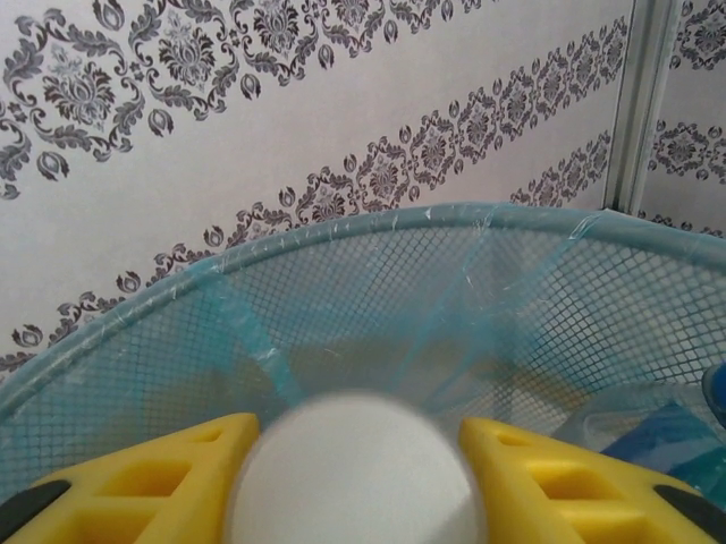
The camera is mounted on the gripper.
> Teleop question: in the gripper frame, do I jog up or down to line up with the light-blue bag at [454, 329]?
Down.
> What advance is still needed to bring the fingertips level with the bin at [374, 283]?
3.4 inches.
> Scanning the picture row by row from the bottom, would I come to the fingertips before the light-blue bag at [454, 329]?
Yes.
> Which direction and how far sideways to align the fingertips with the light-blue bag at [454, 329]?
Right by 1.5 inches.
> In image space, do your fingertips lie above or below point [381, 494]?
Above.
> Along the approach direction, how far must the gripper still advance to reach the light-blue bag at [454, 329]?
3.4 inches.
